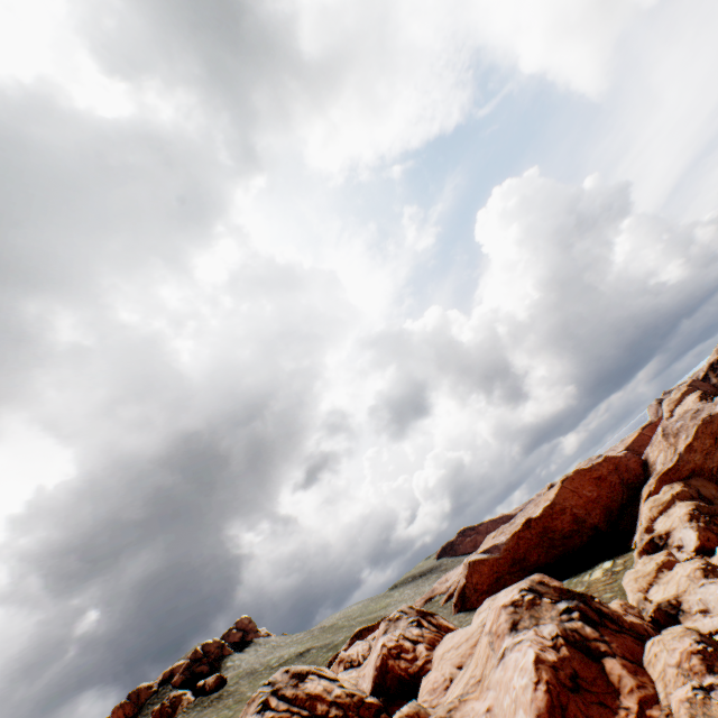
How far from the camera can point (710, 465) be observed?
4150 centimetres

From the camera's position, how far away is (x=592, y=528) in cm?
5431

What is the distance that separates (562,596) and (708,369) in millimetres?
78041

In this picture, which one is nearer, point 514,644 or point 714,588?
point 514,644

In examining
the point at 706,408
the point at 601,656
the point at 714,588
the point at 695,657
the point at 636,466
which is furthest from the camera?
the point at 636,466

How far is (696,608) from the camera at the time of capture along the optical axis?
23.9 meters

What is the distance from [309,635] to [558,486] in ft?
205

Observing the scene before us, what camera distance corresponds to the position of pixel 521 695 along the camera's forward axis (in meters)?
17.9

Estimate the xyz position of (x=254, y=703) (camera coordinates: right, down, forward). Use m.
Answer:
(-10.04, 33.03, 34.38)

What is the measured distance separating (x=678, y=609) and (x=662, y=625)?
172 cm

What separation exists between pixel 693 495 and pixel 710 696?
31.8m

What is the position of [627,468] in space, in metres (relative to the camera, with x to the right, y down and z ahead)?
(47.36, 19.28, 63.28)

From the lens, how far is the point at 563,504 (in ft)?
180

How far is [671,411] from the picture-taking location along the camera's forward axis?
238 ft

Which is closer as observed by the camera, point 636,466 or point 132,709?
point 636,466

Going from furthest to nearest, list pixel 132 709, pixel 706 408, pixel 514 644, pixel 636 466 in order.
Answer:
pixel 132 709 > pixel 636 466 > pixel 706 408 > pixel 514 644

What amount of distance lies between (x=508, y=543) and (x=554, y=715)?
4198 cm

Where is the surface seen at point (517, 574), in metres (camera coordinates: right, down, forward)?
(23.81, 32.39, 53.84)

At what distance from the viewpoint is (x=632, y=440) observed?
2921 inches

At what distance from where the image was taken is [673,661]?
17.5 m

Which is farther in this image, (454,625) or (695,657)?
(454,625)

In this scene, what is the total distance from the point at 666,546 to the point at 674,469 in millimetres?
12475

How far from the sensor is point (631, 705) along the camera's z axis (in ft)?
55.2
